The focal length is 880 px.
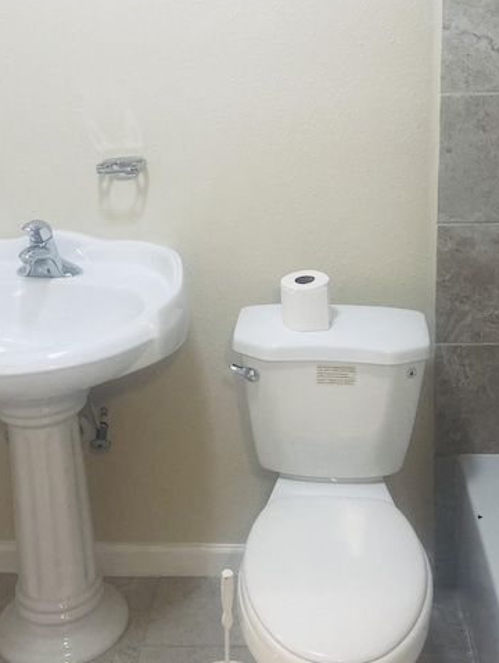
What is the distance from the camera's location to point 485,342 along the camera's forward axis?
6.18 feet

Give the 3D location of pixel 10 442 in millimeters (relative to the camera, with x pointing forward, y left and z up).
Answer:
(1903, 501, -229)

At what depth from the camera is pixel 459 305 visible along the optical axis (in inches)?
73.1

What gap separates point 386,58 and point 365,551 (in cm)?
95

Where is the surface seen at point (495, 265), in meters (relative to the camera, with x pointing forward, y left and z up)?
(1.82, -0.52, 0.14)

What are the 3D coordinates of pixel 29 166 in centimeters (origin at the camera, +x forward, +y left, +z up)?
(189, 47, 36)

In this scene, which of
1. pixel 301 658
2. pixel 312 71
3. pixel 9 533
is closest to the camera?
pixel 301 658

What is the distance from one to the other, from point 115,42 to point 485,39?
29.4 inches

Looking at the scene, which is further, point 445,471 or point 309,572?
point 445,471

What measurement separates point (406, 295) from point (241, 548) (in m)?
0.75

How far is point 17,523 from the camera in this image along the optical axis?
6.47 ft

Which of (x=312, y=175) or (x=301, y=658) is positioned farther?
(x=312, y=175)

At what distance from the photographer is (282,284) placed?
178 cm

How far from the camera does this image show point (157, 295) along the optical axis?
5.79 feet

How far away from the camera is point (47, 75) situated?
5.96 feet

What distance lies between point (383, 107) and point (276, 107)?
0.22 meters

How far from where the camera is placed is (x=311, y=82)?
177cm

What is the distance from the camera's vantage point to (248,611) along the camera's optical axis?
1520 mm

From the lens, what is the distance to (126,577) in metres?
2.23

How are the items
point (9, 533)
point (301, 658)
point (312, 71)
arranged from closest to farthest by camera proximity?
point (301, 658) → point (312, 71) → point (9, 533)

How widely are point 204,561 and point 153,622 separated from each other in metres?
0.19

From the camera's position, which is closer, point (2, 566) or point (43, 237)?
point (43, 237)

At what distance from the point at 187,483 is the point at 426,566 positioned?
735 mm
